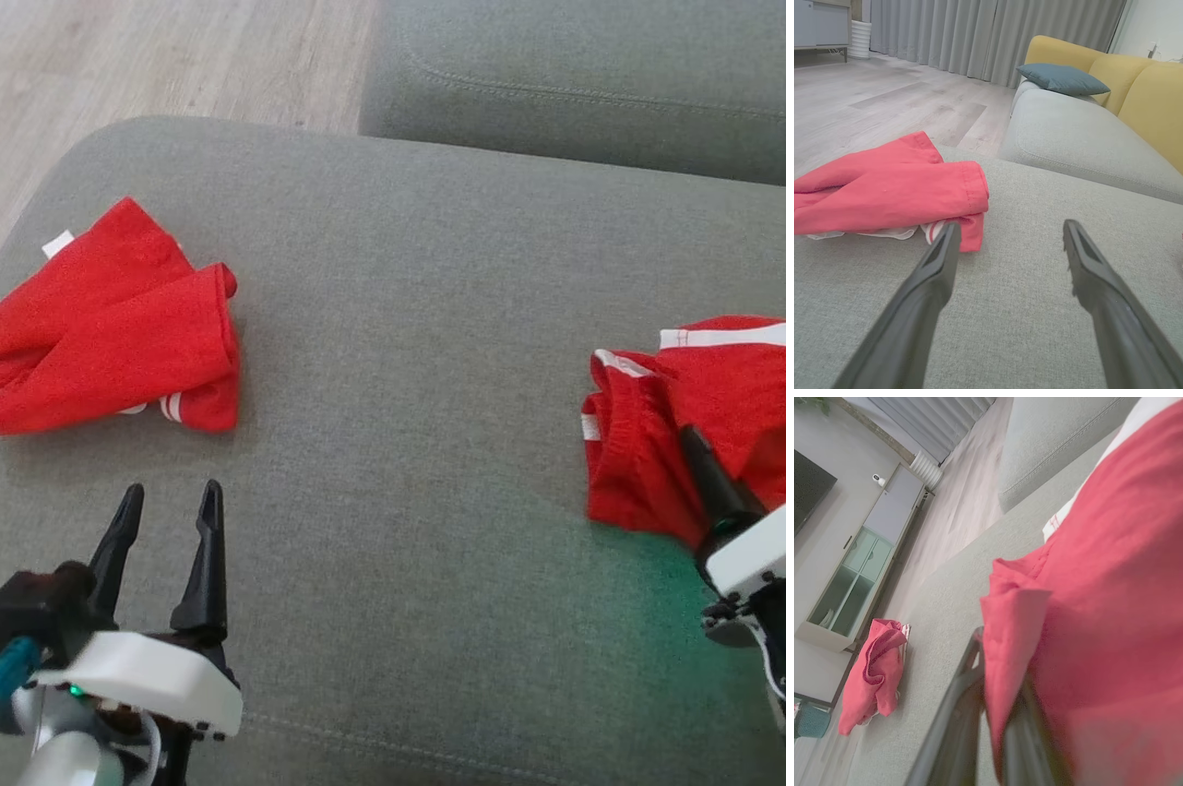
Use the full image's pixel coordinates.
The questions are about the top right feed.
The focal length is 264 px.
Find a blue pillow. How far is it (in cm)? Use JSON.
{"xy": [1061, 80], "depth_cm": 161.9}
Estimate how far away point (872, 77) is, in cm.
231.0
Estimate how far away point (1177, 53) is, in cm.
168.0
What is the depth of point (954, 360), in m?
0.185
